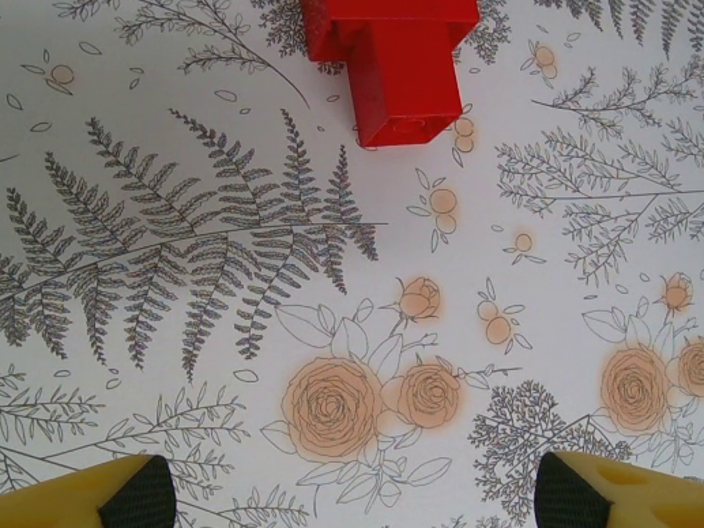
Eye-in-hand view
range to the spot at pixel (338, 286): 21.3 centimetres
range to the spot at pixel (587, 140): 26.2 centimetres
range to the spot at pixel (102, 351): 18.4 centimetres
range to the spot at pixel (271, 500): 19.3 centimetres
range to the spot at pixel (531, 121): 25.3 centimetres
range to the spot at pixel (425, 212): 23.0 centimetres
